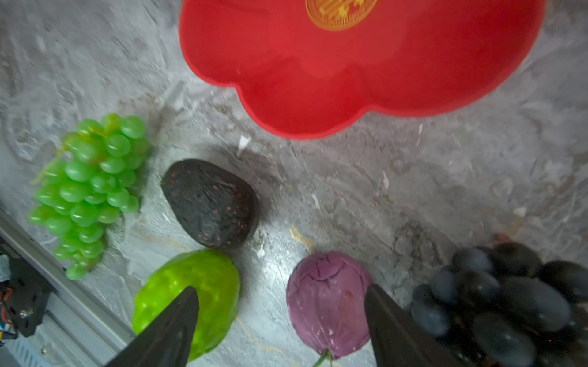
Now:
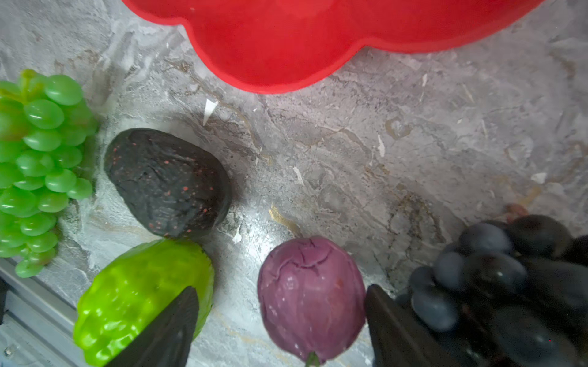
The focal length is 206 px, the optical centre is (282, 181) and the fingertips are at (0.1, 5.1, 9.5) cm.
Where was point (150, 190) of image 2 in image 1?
[201, 208]
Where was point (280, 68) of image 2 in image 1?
[305, 121]
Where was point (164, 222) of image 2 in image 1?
[210, 234]
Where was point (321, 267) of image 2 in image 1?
[332, 281]
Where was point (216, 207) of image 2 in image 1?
[250, 225]
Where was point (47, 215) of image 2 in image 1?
[100, 225]
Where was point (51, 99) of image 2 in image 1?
[124, 134]
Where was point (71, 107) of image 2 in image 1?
[136, 140]
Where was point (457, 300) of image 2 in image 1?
[449, 311]
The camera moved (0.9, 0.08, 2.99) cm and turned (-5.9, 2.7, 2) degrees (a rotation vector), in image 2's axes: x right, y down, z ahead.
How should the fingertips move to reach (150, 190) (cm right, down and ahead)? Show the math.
Same point in image 1: (201, 208)
Lens distortion: small
Corrected for the turn = (201, 208) rotated by (5.9, -2.7, -2) degrees = (191, 190)
Parallax in x = 191 − 150 = 41 px
Pixels from centre = 191 − 282 = -91 px
Depth = (focal length × move right − pixels from centre × move ahead) / parallax = (206 × 0.9 − (-91) × 2.99) / 41 = (185.4 − (-272.09)) / 41 = 457.49 / 41 = 11.2 cm
Right of the camera = (x − centre x) × depth / focal length = (150 − 282) × 11.2 / 206 = -7.2 cm
Down from the camera = (y − centre y) × depth / focal length = (190 − 181) × 11.2 / 206 = 0.5 cm
From the fingertips = (right, down, depth) − fingertips = (-7.2, 0.5, 11.2) − (0.1, 5.1, 9.5) = (-7.3, -4.6, 1.7) cm
Between the fingers? no
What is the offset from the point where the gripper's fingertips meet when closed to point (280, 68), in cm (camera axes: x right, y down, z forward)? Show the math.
Same point in image 1: (305, 121)
Lens distortion: small, but non-square pixels can throw off triangulation
Estimated depth ≈ 10.2 cm
Right of the camera ≈ -0.1 cm
Down from the camera ≈ -5.2 cm
From the fingertips = (right, down, depth) − fingertips = (-0.1, -5.2, 10.2) − (0.1, 5.1, 9.5) = (-0.2, -10.3, 0.7) cm
Between the fingers? no
